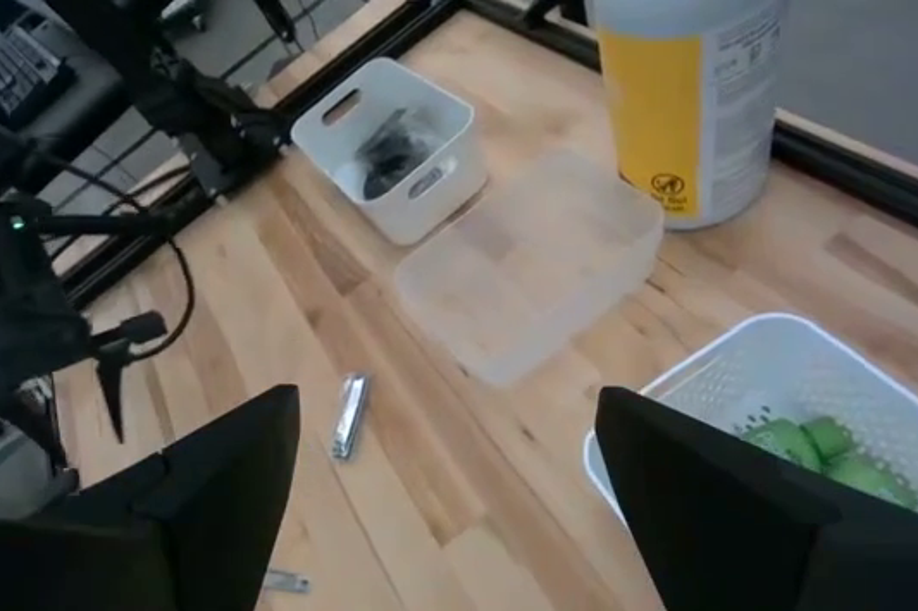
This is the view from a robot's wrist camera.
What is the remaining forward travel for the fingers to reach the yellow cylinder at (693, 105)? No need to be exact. 28cm or so.
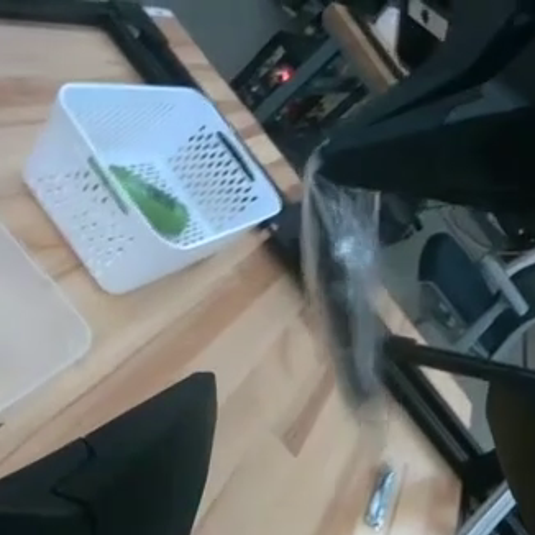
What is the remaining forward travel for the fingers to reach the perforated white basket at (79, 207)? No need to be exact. 30cm or so.
